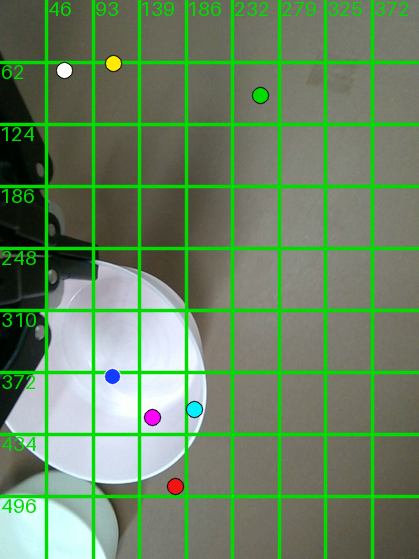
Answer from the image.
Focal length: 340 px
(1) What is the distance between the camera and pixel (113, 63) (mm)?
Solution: 244 mm, roughly.
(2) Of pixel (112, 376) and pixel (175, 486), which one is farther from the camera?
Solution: Looks like pixel (175, 486).
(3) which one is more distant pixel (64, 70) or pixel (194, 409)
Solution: Pixel (64, 70) sits farther back.
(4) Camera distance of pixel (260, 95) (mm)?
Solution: 235 mm, roughly.
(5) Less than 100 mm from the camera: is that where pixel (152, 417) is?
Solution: no
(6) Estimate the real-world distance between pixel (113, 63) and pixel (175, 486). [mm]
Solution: Just about 330 mm.
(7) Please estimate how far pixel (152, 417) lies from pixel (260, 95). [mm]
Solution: 220 mm
